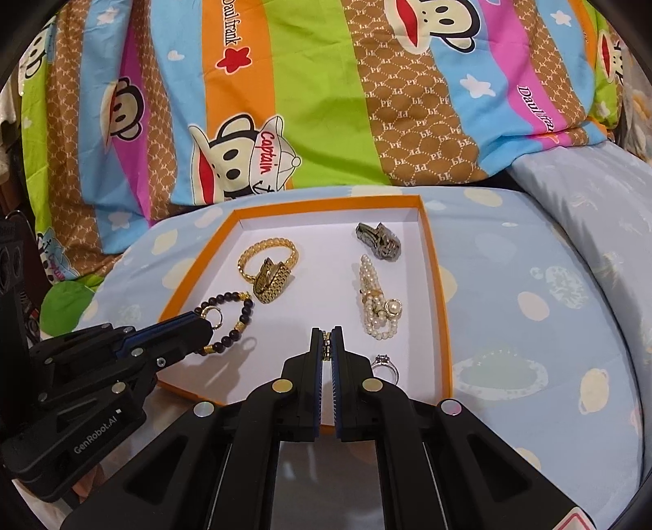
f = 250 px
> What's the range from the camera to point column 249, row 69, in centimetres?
32.7 cm
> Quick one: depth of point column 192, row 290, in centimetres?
20.8 cm
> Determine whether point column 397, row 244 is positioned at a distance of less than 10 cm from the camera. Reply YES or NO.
NO
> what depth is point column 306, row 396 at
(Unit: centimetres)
7.6 cm
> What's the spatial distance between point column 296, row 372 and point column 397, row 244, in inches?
6.0 in
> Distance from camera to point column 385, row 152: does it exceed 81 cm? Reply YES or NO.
NO
